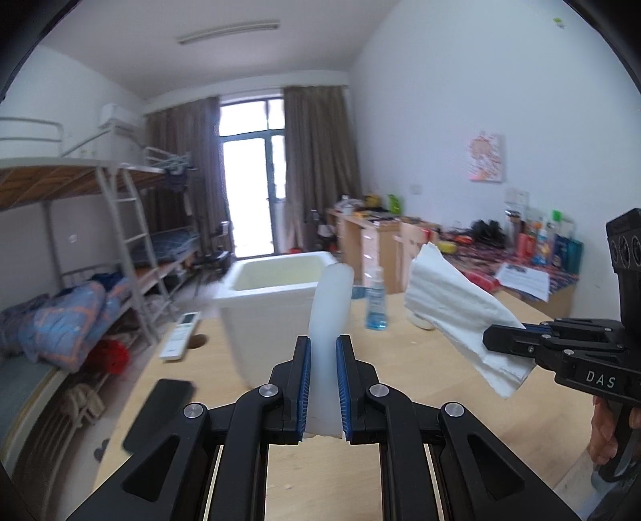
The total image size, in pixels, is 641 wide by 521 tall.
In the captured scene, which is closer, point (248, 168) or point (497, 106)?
point (497, 106)

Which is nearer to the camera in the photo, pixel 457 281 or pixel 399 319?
pixel 457 281

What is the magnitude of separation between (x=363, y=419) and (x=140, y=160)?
431.6cm

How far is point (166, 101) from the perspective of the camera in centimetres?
251.2

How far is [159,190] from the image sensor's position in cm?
300.0

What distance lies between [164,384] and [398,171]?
254.7 cm

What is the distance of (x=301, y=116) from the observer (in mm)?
3032

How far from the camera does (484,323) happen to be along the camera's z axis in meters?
0.151

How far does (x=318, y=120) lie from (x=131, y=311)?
341.1 cm

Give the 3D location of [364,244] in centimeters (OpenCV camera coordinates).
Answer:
(35.0, -29.2, 202.7)

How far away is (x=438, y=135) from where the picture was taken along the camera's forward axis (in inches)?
59.16

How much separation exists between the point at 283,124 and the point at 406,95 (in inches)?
82.86

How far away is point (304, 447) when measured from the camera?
0.805 ft

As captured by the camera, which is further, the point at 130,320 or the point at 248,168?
the point at 248,168

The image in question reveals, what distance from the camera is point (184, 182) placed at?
2.360 m

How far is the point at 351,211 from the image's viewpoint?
8.494ft

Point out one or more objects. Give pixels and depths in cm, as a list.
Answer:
- smooth pale strip (328, 316): 13.9 cm
- tissue (452, 309): 16.6 cm

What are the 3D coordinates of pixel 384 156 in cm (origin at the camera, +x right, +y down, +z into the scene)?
(71.0, -139.7, 250.0)
